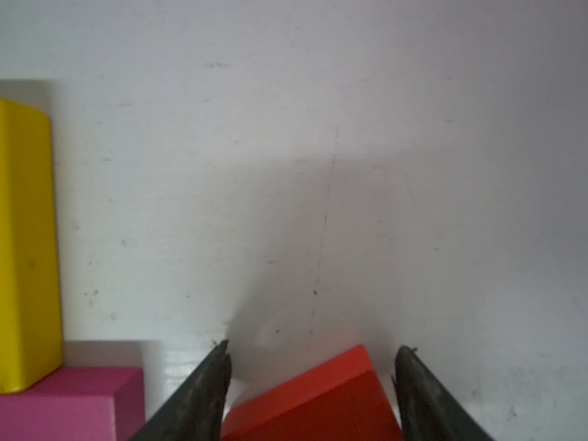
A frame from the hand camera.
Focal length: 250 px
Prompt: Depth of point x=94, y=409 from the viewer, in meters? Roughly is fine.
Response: 0.09 m

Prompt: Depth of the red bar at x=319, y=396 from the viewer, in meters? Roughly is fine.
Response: 0.08 m

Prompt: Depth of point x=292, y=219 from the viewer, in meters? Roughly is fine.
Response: 0.09 m

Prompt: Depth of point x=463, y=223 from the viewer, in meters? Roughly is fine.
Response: 0.09 m

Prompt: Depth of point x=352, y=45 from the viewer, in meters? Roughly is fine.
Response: 0.09 m

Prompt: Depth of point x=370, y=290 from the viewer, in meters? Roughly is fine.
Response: 0.10 m

